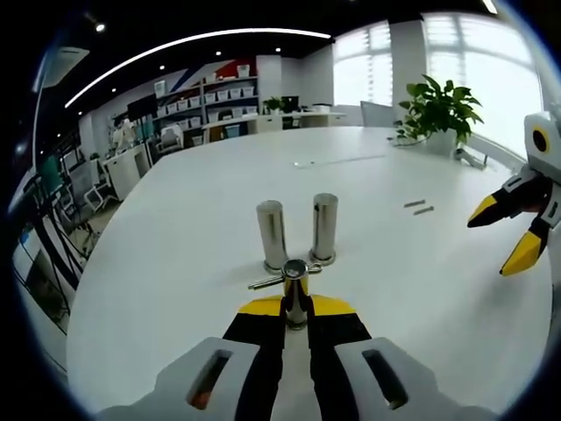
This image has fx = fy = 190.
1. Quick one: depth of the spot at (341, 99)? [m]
3.5
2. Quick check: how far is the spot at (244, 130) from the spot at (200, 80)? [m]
2.0
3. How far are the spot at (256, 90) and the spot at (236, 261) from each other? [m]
5.4
